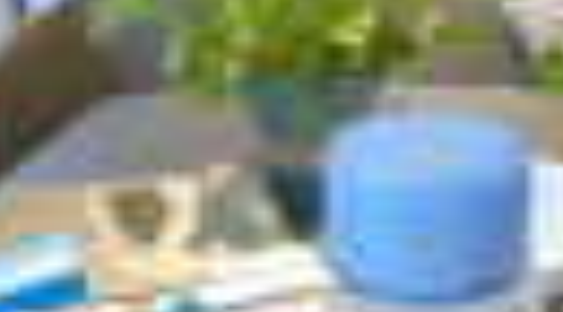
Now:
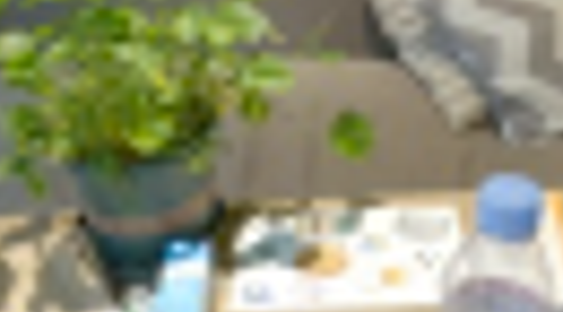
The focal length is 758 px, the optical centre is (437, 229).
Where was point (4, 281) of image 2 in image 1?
[159, 213]
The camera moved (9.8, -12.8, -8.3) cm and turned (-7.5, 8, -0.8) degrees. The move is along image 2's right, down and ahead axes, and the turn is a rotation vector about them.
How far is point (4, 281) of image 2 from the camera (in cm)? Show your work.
Same point in image 1: (159, 213)
Lens distortion: too large to triangulate
Estimated depth: about 58.4 cm
